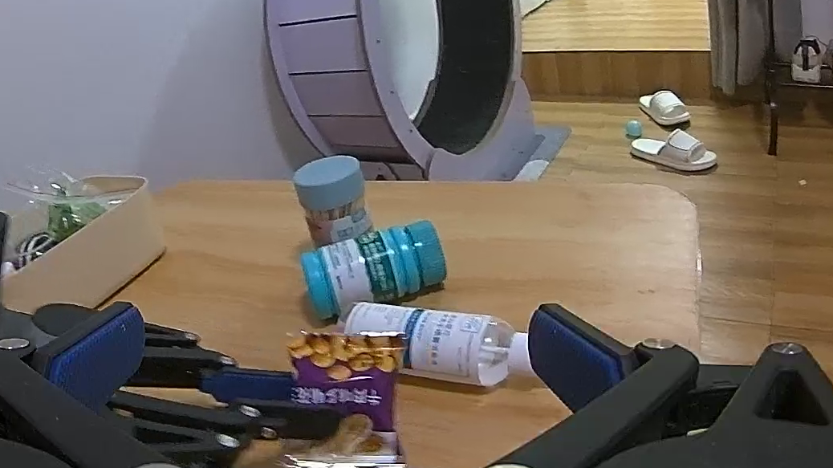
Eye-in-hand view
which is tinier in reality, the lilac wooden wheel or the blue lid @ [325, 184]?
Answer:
the blue lid
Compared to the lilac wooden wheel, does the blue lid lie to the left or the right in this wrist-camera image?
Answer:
left
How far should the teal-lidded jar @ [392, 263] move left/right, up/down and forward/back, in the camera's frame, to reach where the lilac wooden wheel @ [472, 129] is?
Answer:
right 34.7 cm, up 16.0 cm and forward 126.8 cm
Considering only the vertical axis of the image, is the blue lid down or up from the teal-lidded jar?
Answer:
up
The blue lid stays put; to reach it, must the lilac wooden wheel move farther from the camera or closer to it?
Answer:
closer
